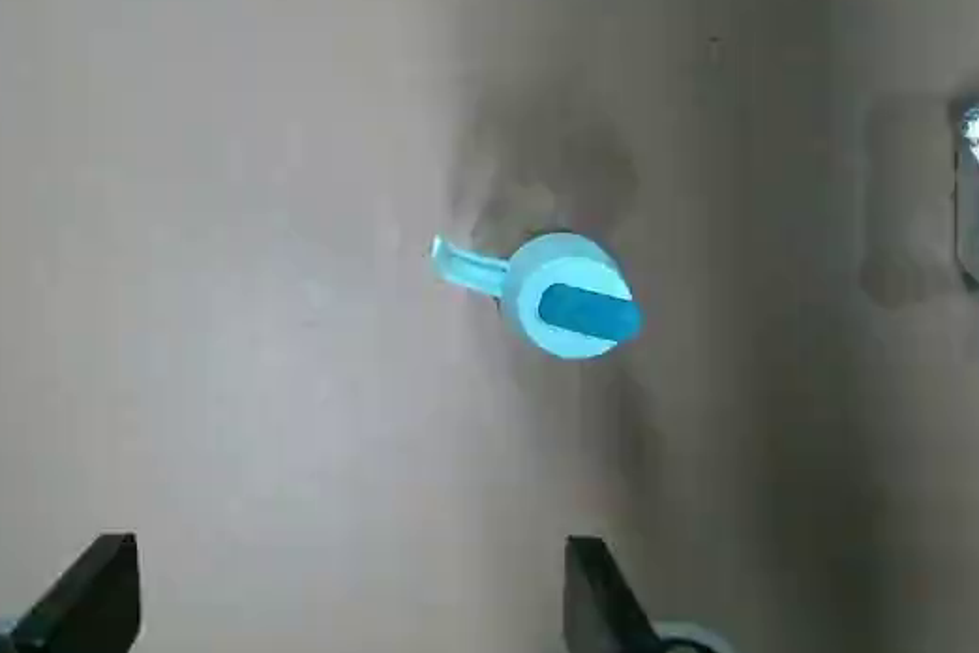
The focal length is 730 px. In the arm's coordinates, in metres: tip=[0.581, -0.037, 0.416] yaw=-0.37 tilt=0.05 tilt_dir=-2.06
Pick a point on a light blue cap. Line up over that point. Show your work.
Light blue cap: at (572, 297)
Where the gripper would land: (397, 281)
Offset right in the image: about 0.094 m
Offset up in the image: about 0.018 m (measured parallel to the ground, though from here the point appears below the landing spot)
Image right, in the arm's axes = (cos(yaw), sin(yaw)) = (cos(-0.37), sin(-0.37)) = (0.932, -0.362)
Image up, in the arm's axes = (-sin(yaw), cos(yaw)) = (0.362, 0.932)
Move = offset right * image right + offset up * image up = 0.094 * (0.932, -0.362) + 0.018 * (0.362, 0.932) = (0.094, -0.017) m
New position = tip + move = (0.581, -0.037) + (0.094, -0.017) = (0.675, -0.054) m
Length of the move = sqrt(0.094^2 + (-0.017)^2) = 0.096 m
Lined up to begin with (within 0.02 m)? 0.096 >= 0.02, so no
